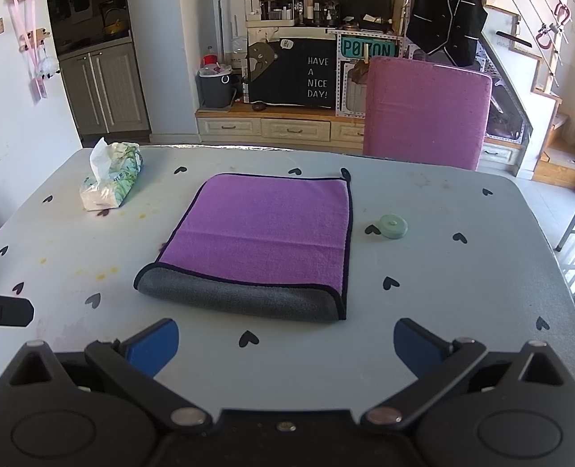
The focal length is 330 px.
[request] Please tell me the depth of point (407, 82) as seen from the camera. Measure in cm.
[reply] I'd say 163.3cm.
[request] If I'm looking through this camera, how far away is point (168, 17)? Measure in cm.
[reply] I'd estimate 177.2cm.
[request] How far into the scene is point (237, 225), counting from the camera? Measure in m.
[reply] Depth: 0.554m.
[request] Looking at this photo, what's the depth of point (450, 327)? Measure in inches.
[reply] The depth is 15.5in.
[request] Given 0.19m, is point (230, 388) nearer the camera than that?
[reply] No
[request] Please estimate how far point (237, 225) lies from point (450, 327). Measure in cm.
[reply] It comes to 36.8cm.
